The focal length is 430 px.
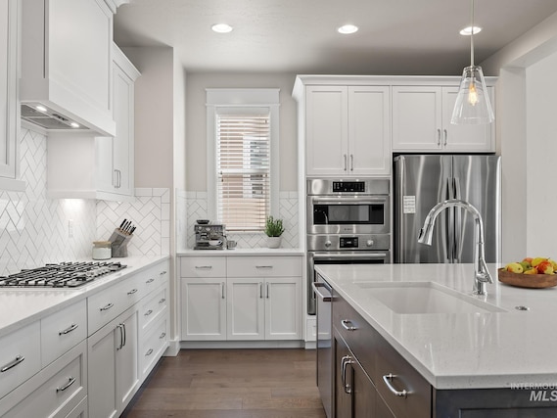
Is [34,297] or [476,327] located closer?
[476,327]

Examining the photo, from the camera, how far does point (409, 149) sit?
402 centimetres

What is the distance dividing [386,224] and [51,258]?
2.76 metres

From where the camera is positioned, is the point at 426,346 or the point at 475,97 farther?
the point at 475,97

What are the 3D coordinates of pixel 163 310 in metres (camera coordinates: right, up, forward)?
(-0.98, -0.87, 3.65)

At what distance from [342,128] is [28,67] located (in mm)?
2684

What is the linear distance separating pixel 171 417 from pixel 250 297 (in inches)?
57.2

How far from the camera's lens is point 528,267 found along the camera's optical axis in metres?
1.98

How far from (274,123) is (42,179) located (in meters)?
2.49

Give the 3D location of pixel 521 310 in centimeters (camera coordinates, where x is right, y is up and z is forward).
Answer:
(83, -35, 150)

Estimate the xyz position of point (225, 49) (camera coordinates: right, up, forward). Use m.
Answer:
(-0.48, 1.45, 3.91)

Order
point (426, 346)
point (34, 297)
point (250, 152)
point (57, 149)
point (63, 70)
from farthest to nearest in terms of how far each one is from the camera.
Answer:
point (250, 152) > point (57, 149) > point (63, 70) > point (34, 297) > point (426, 346)

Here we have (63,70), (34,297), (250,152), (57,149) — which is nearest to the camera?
(34,297)

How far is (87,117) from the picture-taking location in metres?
2.38

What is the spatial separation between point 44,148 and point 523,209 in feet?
13.1

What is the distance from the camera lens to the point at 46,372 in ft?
5.30

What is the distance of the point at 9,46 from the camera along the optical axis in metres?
1.80

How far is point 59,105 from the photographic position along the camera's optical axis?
202 cm

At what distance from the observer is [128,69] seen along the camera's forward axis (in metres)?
3.56

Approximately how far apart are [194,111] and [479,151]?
286 centimetres

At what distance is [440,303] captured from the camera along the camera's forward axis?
2.04 meters

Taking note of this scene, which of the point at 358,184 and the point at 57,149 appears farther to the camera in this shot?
the point at 358,184

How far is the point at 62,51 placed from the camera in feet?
6.91
